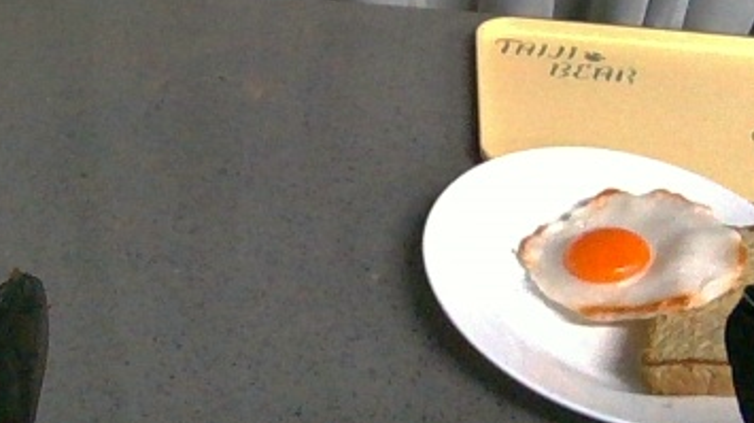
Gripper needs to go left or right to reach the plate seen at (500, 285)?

right

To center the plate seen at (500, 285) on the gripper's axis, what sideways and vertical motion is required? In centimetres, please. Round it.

9 right; 22 down

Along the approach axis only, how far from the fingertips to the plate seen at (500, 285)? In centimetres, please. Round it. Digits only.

26

